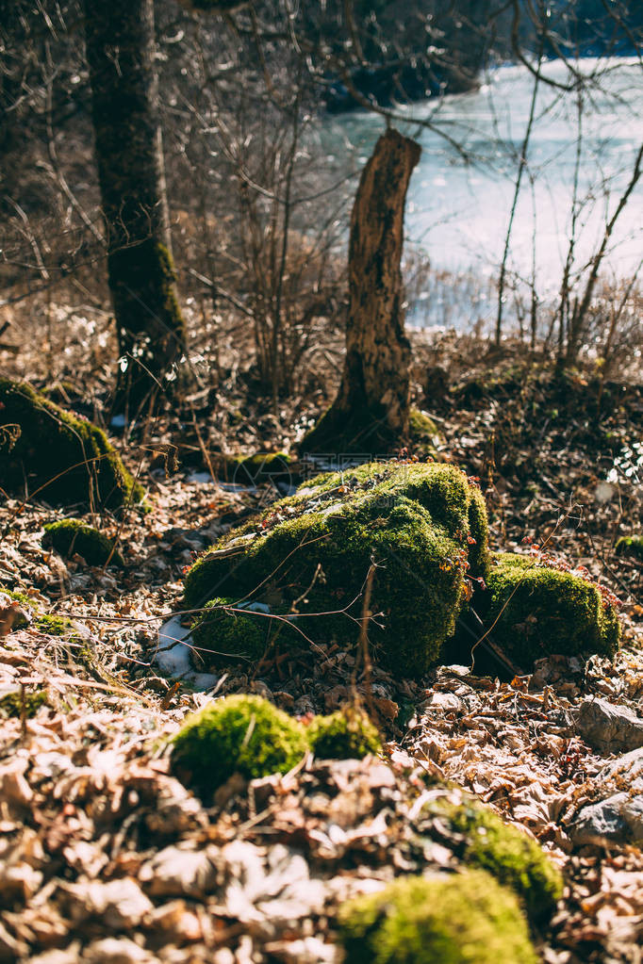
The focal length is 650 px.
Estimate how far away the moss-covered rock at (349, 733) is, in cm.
231.4
